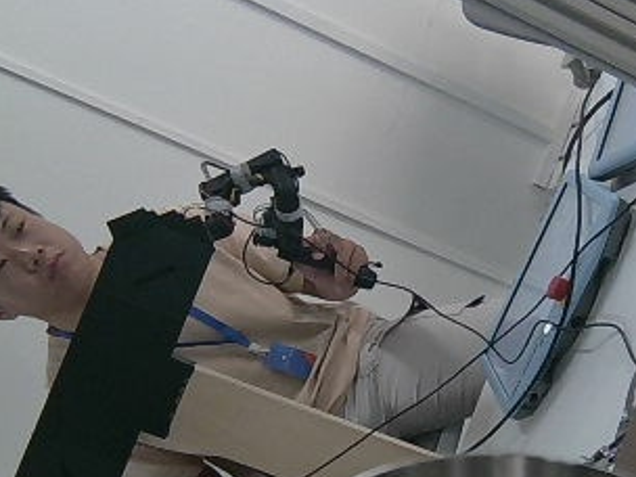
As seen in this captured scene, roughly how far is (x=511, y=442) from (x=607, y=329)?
223 mm

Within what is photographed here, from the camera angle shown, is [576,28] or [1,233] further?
[1,233]

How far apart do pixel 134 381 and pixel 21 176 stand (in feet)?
4.748

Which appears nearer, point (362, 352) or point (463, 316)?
point (463, 316)

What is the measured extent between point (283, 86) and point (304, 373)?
1.151 meters

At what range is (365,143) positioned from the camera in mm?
2699

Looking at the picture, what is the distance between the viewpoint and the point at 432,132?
272.9cm

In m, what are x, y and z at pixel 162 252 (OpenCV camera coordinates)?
(-0.194, 0.018, 1.254)

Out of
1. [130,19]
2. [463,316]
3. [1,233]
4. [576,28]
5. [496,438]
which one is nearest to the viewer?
[576,28]

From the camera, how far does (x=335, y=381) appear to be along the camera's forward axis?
67.52 inches

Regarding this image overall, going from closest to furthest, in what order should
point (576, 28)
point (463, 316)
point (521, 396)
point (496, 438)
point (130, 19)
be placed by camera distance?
point (576, 28) < point (521, 396) < point (496, 438) < point (463, 316) < point (130, 19)

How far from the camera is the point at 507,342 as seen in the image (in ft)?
4.116

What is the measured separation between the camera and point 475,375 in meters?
1.524

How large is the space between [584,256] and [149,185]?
1.665 meters

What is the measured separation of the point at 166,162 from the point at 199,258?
4.552 feet

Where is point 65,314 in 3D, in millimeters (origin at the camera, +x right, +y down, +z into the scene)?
(-443, 137, 1769)

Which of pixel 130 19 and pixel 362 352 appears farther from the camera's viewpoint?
pixel 130 19

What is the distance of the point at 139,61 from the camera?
2.626 metres

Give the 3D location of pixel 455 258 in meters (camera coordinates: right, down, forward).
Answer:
(0.382, 0.054, 2.706)

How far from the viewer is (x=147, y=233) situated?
1.254 m

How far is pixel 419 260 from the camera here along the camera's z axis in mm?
2692

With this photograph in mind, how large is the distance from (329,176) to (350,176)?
0.058 metres

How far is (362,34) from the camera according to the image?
271.8cm
